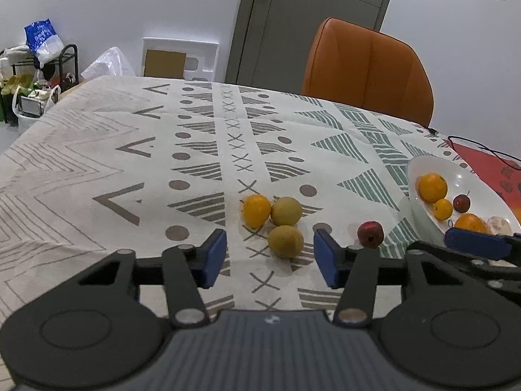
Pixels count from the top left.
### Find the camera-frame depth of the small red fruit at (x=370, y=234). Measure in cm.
23.0 cm from the camera.

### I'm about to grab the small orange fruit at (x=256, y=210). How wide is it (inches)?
About 0.9 in, judging by the image.

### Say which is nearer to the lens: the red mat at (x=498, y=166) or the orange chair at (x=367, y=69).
Closer: the red mat

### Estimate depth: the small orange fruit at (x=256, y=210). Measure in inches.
The camera is 8.8 in from the small orange fruit at (x=256, y=210).

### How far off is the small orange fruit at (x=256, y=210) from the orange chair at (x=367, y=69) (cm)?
The distance is about 70.1 cm.

